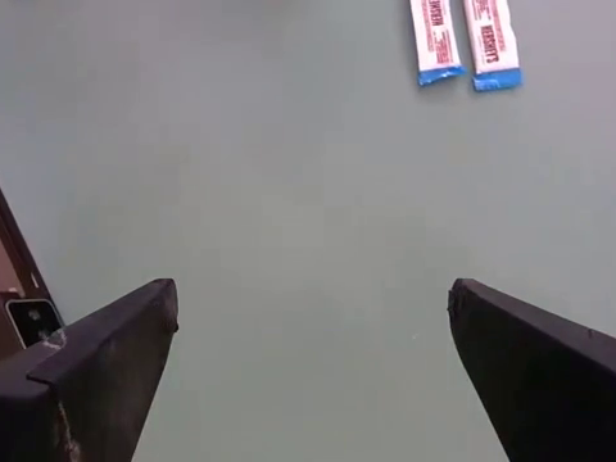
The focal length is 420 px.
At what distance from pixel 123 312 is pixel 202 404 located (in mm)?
255

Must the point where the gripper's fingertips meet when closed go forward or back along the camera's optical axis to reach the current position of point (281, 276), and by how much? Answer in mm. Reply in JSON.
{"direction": "forward", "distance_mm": 206}

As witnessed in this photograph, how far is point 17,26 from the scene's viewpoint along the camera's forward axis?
1.254ft

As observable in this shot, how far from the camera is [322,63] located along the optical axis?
13.47 inches

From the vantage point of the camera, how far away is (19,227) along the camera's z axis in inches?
13.53

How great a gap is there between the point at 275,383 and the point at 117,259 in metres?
0.159

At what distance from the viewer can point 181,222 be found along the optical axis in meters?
0.331

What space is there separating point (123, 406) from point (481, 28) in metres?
0.353

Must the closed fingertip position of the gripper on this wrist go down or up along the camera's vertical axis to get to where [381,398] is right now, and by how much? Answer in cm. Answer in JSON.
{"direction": "down", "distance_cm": 9.8}

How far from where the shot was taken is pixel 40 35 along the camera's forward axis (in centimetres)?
37.8

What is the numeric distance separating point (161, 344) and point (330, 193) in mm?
241

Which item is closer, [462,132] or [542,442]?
[542,442]

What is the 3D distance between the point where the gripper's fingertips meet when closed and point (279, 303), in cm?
20.8

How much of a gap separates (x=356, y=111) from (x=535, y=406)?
0.282m

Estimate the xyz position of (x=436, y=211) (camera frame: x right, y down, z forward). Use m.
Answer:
(0.093, -0.015, 0.312)

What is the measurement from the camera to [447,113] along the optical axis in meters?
0.324

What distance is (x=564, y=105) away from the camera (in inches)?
12.44

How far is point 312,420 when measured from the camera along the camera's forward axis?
296 mm

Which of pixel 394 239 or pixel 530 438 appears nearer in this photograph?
pixel 530 438

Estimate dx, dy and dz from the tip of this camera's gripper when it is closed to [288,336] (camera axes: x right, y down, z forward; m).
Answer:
(-0.018, 0.059, 0.198)

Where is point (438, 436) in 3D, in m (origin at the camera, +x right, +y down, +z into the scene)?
(0.087, 0.138, 0.286)

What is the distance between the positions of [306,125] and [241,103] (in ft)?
0.189

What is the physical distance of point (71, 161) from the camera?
1.150 ft

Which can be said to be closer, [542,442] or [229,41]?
[542,442]

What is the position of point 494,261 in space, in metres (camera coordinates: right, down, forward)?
(0.130, 0.021, 0.302)
